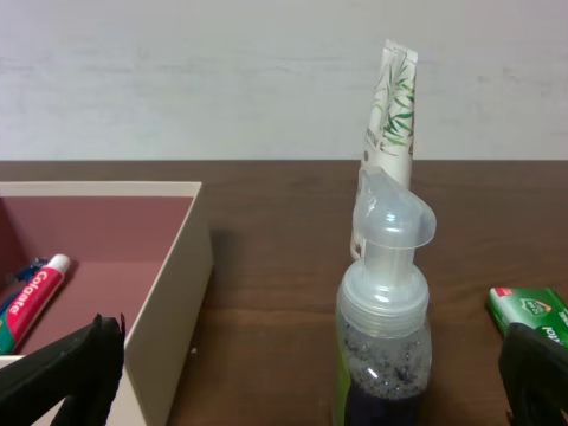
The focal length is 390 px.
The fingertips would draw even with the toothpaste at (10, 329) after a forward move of 154 millimeters.
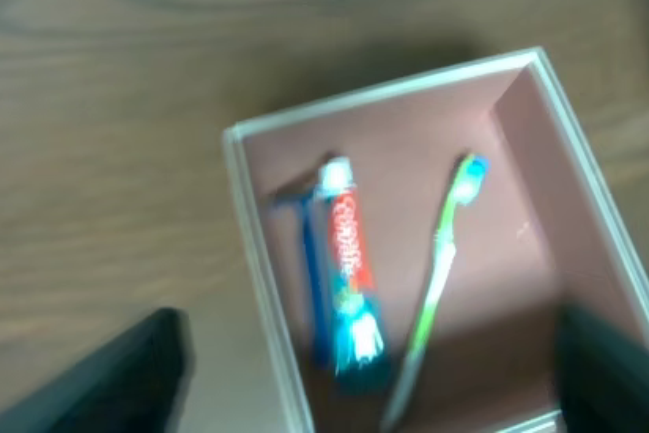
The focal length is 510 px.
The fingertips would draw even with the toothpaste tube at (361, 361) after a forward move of 161 millimeters.
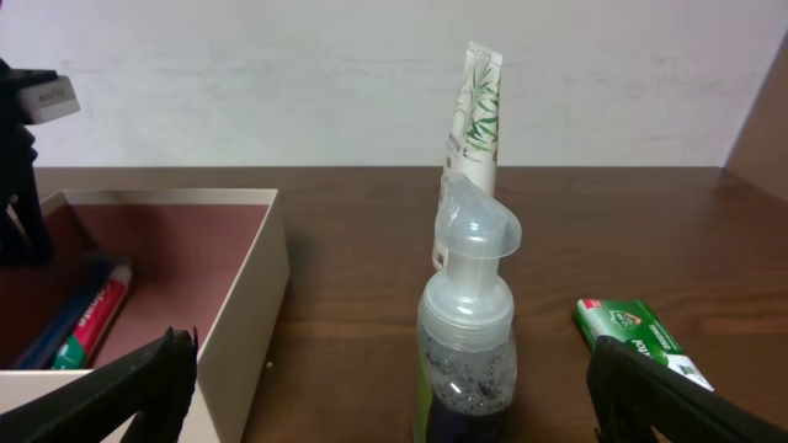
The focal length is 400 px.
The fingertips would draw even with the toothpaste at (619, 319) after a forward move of 172 millimeters.
